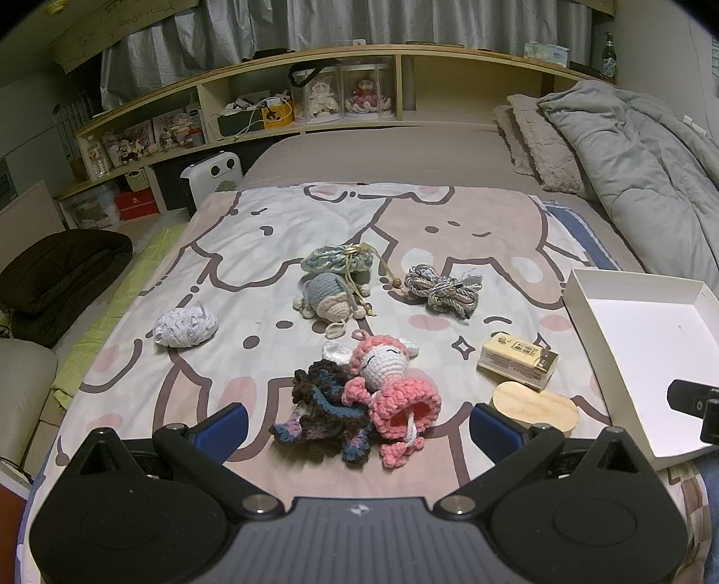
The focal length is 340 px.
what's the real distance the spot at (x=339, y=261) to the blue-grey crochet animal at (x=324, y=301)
Just about 5.1 centimeters.
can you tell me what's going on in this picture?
a gripper is facing a bed with a cartoon-printed sheet, where crochet toys, bundles of yarn, a small yellowish package, a round wooden piece and an open white box are laid out, with a shelf of knick-knacks behind.
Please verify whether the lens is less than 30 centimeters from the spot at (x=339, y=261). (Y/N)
N.
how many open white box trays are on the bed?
just one
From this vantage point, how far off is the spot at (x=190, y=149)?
That's 104.7 centimeters.
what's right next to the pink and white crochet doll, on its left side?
a dark brown and blue bundle of yarn
